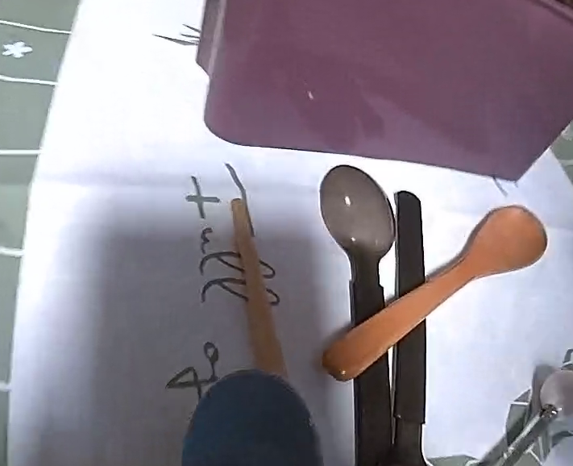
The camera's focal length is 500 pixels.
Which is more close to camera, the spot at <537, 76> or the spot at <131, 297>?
The spot at <131, 297>
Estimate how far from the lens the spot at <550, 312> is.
20.7 cm
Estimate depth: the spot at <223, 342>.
15.2 cm
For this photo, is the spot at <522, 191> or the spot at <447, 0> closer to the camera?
The spot at <447, 0>
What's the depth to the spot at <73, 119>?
19.2 cm
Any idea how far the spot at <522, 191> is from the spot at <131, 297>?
21.4 cm
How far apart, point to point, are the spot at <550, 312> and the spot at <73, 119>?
22.6 cm
